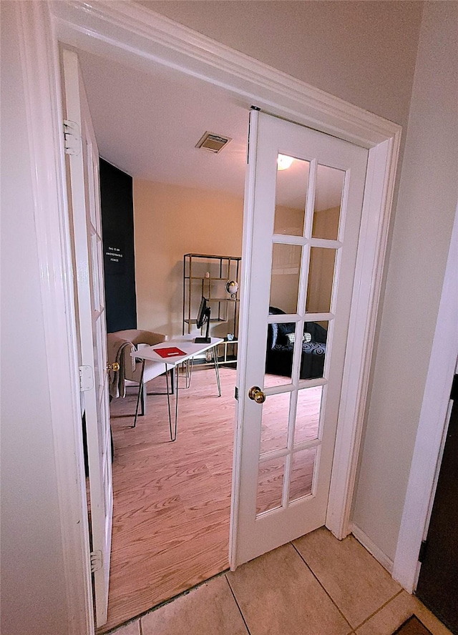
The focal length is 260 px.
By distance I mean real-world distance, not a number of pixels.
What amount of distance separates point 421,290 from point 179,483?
1.88 meters

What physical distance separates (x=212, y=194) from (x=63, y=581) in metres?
3.83

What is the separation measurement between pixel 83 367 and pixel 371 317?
4.08ft

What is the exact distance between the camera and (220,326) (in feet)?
13.6

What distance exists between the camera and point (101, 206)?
2.66 meters

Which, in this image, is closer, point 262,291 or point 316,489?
point 262,291

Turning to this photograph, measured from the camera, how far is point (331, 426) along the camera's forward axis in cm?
137

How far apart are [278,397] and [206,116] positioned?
1.89 metres

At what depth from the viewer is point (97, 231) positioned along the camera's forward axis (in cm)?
126

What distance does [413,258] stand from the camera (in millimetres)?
1139

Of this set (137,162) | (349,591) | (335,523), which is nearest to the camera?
(349,591)

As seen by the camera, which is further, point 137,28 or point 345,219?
point 345,219

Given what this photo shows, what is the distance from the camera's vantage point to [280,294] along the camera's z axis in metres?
1.17

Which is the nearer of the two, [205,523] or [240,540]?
[240,540]

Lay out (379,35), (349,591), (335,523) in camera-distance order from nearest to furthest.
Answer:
(379,35) < (349,591) < (335,523)

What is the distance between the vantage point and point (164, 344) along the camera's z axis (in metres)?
2.58

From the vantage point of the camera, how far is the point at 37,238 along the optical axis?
669 millimetres

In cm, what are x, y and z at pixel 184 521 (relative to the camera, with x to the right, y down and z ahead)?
(-27, 121, 151)

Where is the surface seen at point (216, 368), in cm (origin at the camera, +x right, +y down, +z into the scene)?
(-15, 63, 314)

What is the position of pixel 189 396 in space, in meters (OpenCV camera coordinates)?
(-0.47, 0.94, 3.05)

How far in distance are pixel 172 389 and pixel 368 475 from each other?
2.23 meters

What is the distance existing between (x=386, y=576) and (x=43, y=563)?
1515 mm

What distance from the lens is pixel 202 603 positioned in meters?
1.12
